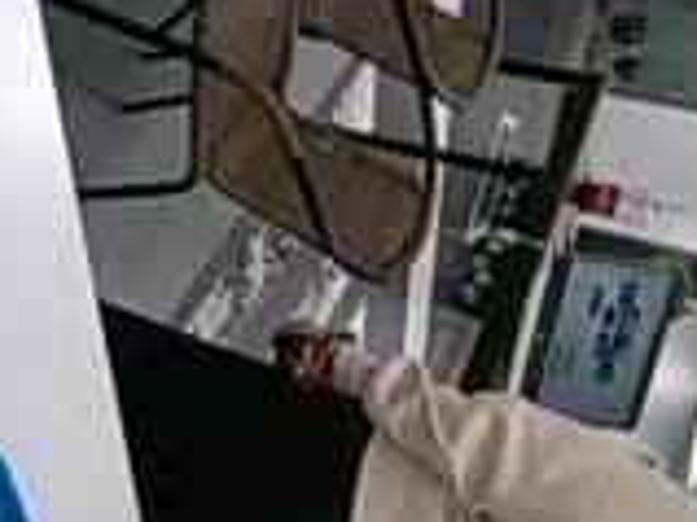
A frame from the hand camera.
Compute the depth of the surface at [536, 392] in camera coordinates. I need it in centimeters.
196.5
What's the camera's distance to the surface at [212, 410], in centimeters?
130.3
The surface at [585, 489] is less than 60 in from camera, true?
yes
